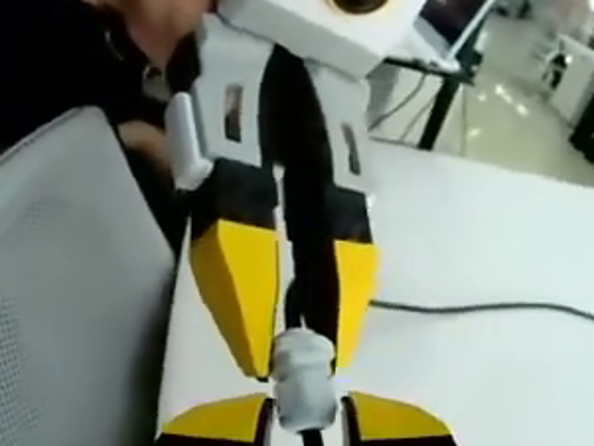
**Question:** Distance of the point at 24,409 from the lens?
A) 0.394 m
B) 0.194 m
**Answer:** B

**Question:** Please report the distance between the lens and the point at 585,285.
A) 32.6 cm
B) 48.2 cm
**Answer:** B

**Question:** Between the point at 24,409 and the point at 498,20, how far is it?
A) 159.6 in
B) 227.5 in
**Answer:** B

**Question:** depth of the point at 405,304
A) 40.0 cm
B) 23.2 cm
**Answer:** A

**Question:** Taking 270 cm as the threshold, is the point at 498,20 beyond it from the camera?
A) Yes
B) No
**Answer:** A

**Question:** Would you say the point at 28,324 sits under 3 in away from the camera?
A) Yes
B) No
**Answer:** B

